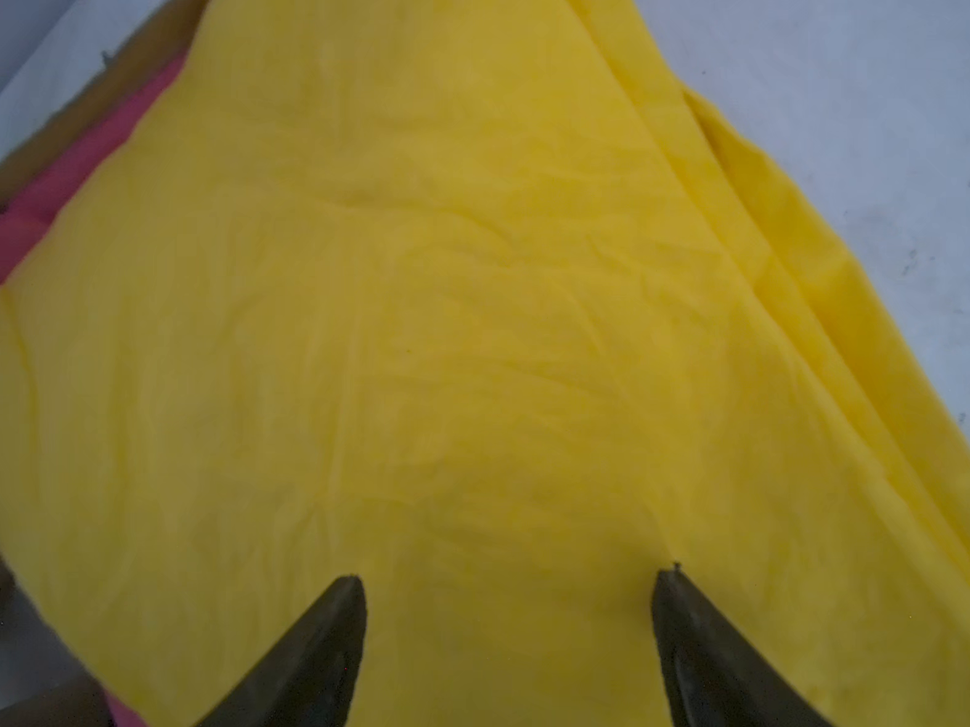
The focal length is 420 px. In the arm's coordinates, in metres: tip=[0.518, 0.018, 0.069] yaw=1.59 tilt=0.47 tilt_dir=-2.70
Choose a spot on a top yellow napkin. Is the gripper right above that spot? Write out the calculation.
Top yellow napkin: pixel (433, 319)
Where the gripper would land: (506, 578)
Error right in the image: about -0.018 m
Error up in the image: about 0.059 m
Image right, in the arm's axes = (cos(yaw), sin(yaw)) = (cos(1.59), sin(1.59)) = (-0.019, 1.000)
Image up, in the arm's axes = (-sin(yaw), cos(yaw)) = (-1.000, -0.019)
Move = error right * image right + error up * image up = -0.018 * (-0.019, 1.000) + 0.059 * (-1.000, -0.019) = (-0.059, -0.019) m
Target = tip + move = (0.518, 0.018) + (-0.059, -0.019) = (0.459, -0.001) m
Length of the move = sqrt((-0.059)^2 + (-0.019)^2) = 0.062 m
Lined up (within 0.02 m)? 0.062 >= 0.02, so no
